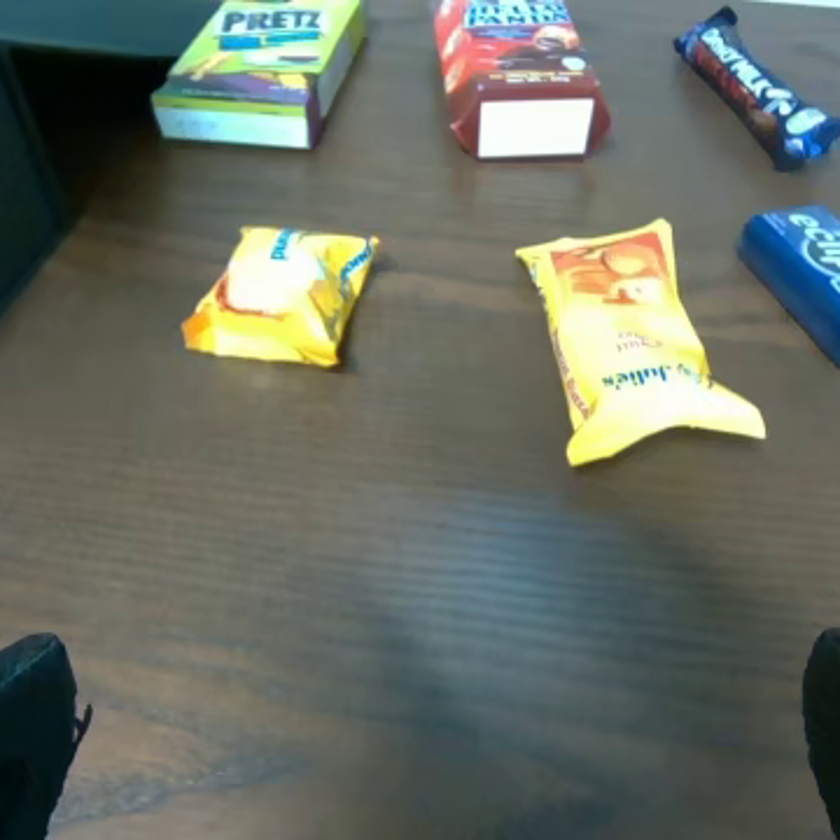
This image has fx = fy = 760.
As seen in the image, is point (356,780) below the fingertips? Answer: Yes.
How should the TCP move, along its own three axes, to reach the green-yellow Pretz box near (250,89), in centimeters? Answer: The hand-frame displacement from the fingertips to the green-yellow Pretz box near (250,89) is 8.9 centimeters left, 6.3 centimeters up and 33.3 centimeters forward.
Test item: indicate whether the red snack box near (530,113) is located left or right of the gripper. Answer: In the photo, the red snack box near (530,113) is found to the right of the gripper.
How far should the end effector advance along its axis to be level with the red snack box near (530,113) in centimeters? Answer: The forward distance from the fingertips along the gripper's pointing direction to the red snack box near (530,113) is 32.0 centimeters.
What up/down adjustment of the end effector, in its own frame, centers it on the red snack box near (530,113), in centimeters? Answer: The up/down offset of the red snack box near (530,113) from the tool axis, in the gripper frame, is 5.3 centimeters up.
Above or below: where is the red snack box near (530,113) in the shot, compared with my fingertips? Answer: In the shot, the red snack box near (530,113) is above the fingertips.
